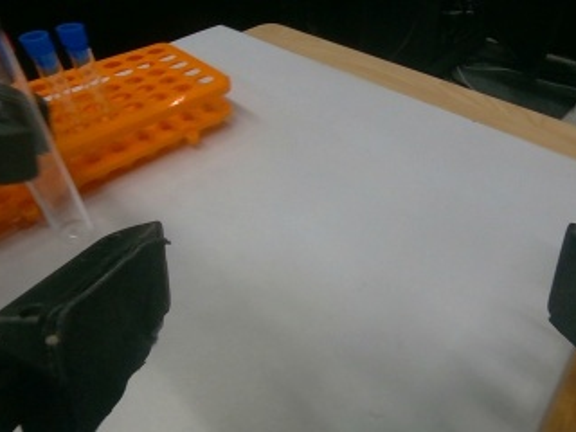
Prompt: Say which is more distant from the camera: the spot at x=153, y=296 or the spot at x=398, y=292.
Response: The spot at x=398, y=292

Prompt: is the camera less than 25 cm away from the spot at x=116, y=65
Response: No

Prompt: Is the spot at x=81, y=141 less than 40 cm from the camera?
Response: Yes

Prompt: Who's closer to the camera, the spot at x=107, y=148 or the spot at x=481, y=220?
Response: The spot at x=481, y=220

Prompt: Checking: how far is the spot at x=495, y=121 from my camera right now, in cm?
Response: 40.2 cm

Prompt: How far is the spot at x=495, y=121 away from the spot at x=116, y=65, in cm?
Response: 39.2 cm

